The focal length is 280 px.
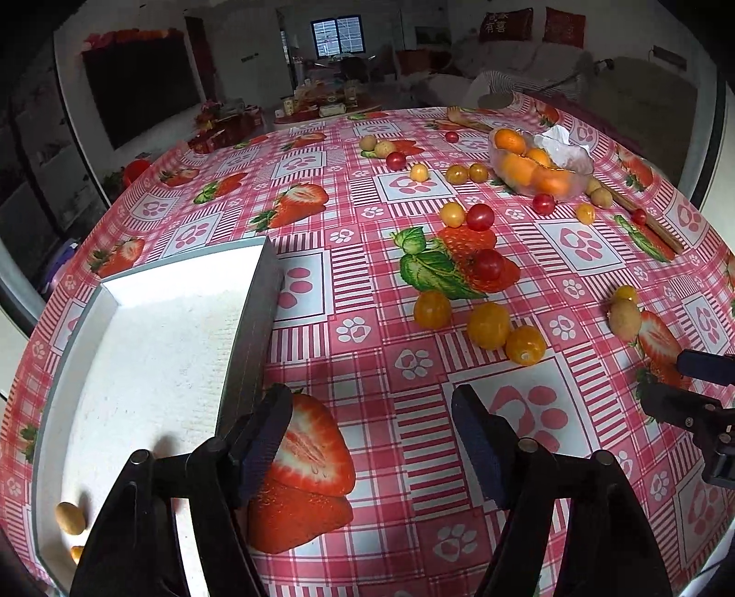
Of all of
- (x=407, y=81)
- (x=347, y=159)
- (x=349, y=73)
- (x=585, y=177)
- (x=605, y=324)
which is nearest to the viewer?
(x=605, y=324)

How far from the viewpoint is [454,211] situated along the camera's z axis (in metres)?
0.21

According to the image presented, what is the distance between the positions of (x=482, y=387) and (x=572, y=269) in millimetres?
129

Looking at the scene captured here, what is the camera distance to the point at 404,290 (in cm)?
18.0

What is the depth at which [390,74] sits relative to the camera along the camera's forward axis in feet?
10.66

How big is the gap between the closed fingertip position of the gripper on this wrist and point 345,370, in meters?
0.02

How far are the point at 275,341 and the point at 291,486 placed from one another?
3.38 inches

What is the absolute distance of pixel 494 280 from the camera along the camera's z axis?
0.17 m

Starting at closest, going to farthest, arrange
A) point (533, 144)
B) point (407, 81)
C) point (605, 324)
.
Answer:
point (605, 324) < point (533, 144) < point (407, 81)

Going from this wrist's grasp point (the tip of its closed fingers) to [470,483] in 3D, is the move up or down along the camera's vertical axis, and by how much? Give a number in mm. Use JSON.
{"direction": "down", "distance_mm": 42}

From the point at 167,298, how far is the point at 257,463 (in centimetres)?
19.5

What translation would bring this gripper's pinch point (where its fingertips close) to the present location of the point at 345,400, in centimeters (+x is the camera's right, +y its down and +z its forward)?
(-1.3, 0.9, 0.9)

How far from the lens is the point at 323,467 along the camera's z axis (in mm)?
119

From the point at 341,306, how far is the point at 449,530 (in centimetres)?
14.0

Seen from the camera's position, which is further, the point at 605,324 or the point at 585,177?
the point at 585,177

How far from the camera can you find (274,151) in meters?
0.41

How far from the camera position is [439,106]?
1863mm

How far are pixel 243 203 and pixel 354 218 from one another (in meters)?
0.16

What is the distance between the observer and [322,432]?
129 millimetres

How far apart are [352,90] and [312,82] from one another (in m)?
0.34

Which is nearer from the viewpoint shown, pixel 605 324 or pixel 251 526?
pixel 251 526

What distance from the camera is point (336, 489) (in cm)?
11.1

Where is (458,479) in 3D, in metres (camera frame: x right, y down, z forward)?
(0.040, 0.074, 0.108)

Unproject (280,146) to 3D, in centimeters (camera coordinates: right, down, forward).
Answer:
(-16.0, -29.8, 42.3)

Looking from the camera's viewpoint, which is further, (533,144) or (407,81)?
(407,81)

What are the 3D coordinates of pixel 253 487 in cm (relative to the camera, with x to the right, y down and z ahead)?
(-3.6, 5.4, 7.1)

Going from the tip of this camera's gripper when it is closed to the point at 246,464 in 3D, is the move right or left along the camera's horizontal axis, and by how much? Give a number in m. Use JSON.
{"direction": "left", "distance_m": 0.036}
